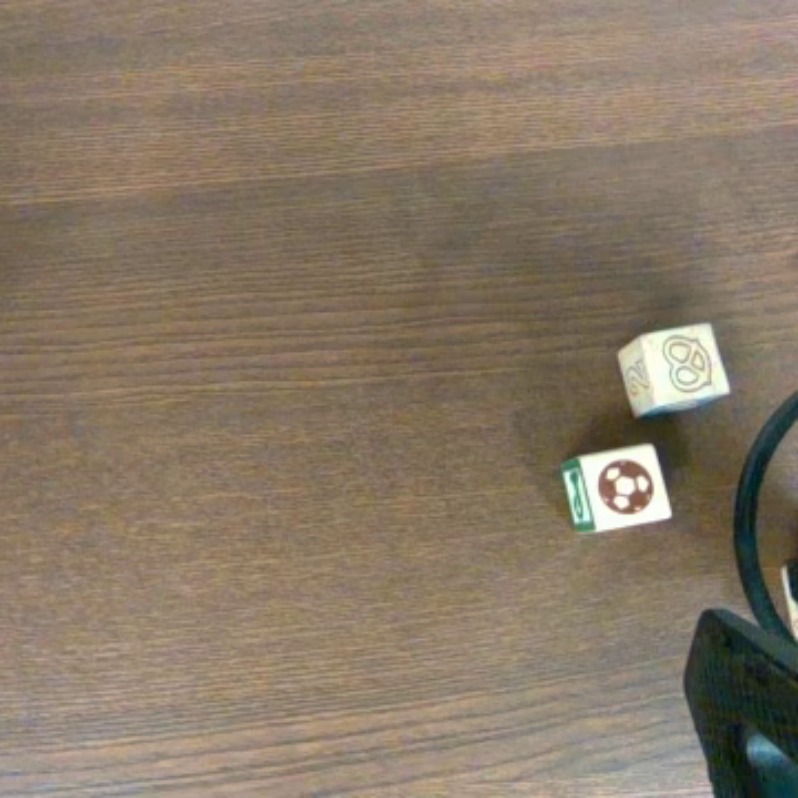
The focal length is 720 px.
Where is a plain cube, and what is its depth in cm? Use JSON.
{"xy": [672, 364], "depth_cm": 29.0}
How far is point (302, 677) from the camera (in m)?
0.300
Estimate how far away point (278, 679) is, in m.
0.300
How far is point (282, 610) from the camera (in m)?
0.305
